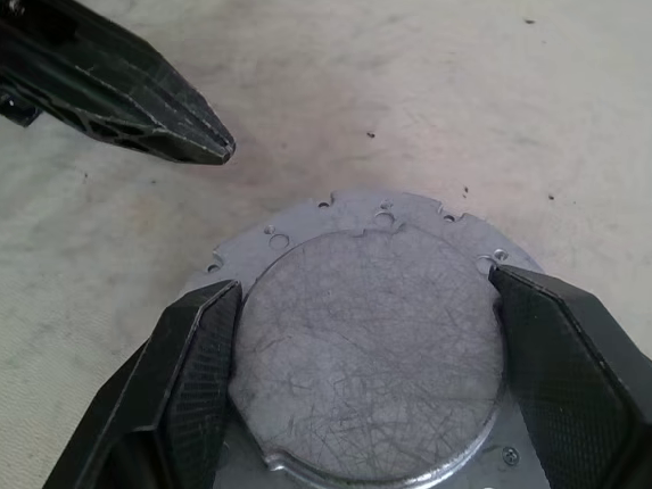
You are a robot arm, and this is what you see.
Q1. Tell me if point column 406, row 462 is farther away than point column 245, row 43. Reply YES or NO.
A1. NO

Q2. Tell me if point column 55, row 230 is farther away than point column 559, row 107. Reply YES or NO.
A2. NO

Q3. Tell me if point column 110, row 182 is farther away than point column 457, row 265. Reply YES or NO.
A3. YES

Q4. Less than 18cm from the camera: is that where point column 299, row 321 is? Reply YES or NO.
A4. YES

Q5. Distance between point column 299, row 321 and point column 110, row 182 please
Answer in centimeters.
A5. 12.0cm

